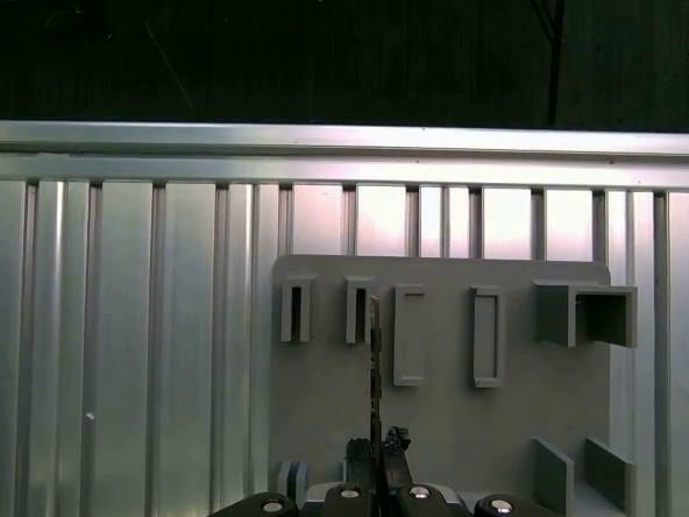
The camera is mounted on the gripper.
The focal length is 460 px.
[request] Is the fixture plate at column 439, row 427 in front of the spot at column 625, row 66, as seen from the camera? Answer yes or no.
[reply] Yes.
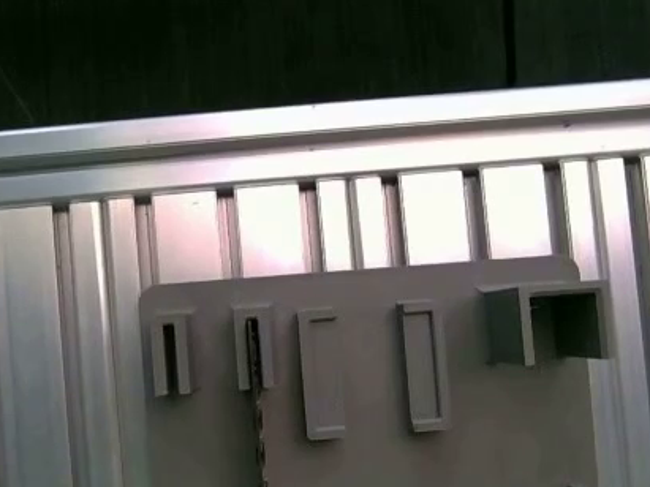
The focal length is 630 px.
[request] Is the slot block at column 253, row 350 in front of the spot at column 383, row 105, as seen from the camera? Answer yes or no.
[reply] Yes.
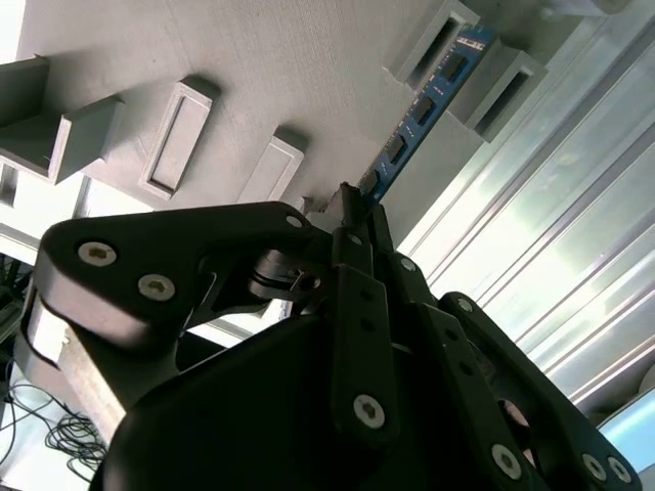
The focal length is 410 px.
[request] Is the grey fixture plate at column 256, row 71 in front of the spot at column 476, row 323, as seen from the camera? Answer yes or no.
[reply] No.
